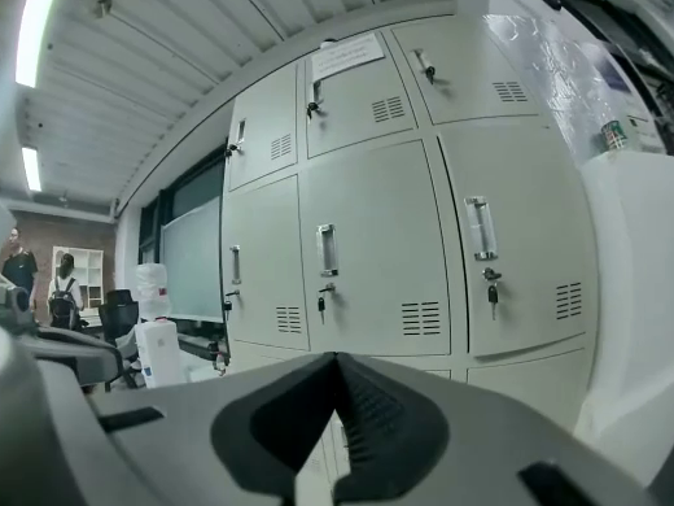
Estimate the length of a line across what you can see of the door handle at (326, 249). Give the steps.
Physical size ~ 10.7 cm
Edge pixels: (325, 224), (328, 275)
Size in pixels = sqrt((328 - 325)**2 + (275 - 224)**2) = 51 px
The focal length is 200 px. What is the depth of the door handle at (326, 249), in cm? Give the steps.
Depth = focal length * physical size / size in pixels = 200 * 10.7 / 51 = 42.0 cm
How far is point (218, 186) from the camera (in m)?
1.869
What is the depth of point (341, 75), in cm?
42.3
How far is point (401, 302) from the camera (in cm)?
34.8
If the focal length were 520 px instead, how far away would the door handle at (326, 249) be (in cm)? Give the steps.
Depth = focal length * physical size / size in pixels = 520 * 10.7 / 51 = 109.1 cm
